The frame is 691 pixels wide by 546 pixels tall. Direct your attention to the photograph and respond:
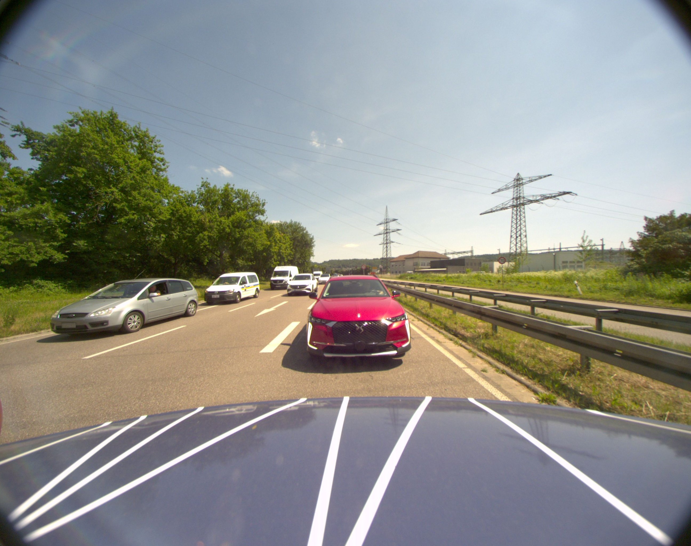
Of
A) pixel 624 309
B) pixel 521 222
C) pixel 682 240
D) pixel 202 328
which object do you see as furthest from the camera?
pixel 521 222

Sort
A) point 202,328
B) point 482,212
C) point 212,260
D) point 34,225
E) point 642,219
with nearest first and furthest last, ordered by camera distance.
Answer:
point 202,328 < point 34,225 < point 642,219 < point 212,260 < point 482,212

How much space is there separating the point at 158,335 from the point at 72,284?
669 inches

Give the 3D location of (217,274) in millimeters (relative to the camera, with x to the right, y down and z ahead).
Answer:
(-21427, -148, 40043)

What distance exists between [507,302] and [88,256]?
2768 centimetres

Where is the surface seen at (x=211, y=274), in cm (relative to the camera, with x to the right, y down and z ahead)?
(-2218, -13, 3966)

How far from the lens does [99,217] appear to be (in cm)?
1901

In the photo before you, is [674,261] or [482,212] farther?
[482,212]

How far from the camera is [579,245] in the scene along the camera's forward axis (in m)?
26.6

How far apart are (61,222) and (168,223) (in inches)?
236

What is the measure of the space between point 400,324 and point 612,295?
19.1 metres

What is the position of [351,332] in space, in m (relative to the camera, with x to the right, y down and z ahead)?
(0.07, 0.86, 3.66)

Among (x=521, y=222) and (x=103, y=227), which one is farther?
(x=521, y=222)

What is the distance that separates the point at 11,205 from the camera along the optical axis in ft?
49.0

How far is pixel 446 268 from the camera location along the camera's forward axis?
3138 inches

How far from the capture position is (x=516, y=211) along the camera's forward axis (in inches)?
2182

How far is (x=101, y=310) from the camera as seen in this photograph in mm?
6512

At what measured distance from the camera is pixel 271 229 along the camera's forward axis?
33.5 metres

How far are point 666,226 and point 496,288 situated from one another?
14.1 metres

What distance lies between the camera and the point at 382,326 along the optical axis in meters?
3.82

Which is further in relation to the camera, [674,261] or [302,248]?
[302,248]

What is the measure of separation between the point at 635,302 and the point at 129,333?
74.6 ft

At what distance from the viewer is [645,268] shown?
19.0m
